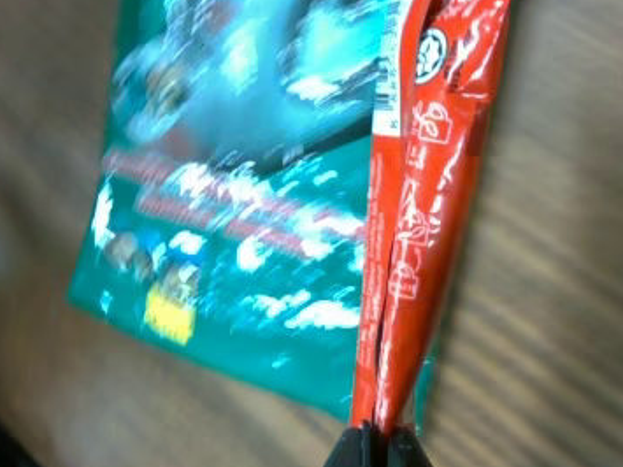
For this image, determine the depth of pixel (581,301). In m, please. Its depth is about 0.150 m.
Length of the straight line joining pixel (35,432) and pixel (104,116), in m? Best guess: 0.144 m.
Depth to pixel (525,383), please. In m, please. Its depth is about 0.159 m.
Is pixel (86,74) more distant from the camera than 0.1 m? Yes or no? yes
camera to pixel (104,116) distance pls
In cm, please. 23.1 cm or so.
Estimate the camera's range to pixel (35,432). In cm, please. It's roughly 26.5 cm from the lens.
